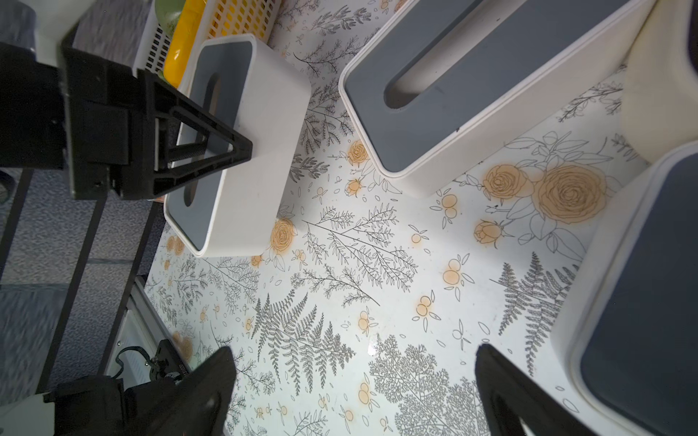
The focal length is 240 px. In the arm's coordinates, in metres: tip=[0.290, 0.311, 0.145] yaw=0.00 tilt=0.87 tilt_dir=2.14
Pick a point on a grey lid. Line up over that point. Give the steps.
Grey lid: pixel (546, 24)
Where the gripper would land: (440, 319)
Error right in the image ~ 0.089 m
Error up in the image ~ 0.167 m
Image right, in the arm's axes = (cos(yaw), sin(yaw)) = (cos(0.00), sin(0.00)) = (1.000, 0.000)
Image up, in the arm's axes = (-sin(yaw), cos(yaw)) = (0.000, 1.000)
Move = error right * image right + error up * image up = 0.089 * (1.000, 0.000) + 0.167 * (0.000, 1.000) = (0.089, 0.167) m
Goal = tip + move = (0.290, 0.311) + (0.089, 0.167) = (0.379, 0.478) m
Distance to move = sqrt(0.089**2 + 0.167**2) = 0.189 m
Lined up to begin with (within 0.02 m)? 0.189 >= 0.02, so no
